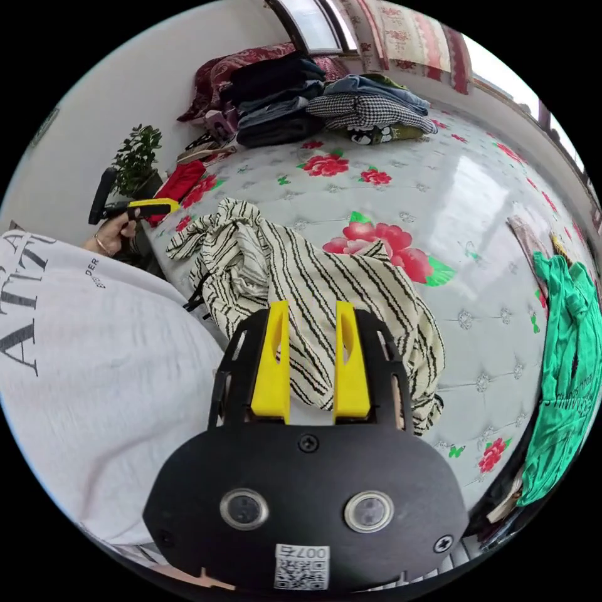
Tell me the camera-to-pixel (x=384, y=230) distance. 32.5 centimeters
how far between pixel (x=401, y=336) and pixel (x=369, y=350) 17.0 centimeters
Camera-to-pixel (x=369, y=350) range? 7.9 centimeters
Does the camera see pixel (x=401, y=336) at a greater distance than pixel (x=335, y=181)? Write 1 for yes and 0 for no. 0
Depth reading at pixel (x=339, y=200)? 37.7 centimeters
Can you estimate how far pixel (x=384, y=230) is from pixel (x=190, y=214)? 71.0 centimeters
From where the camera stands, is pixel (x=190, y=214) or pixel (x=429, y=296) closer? Pixel (x=429, y=296)
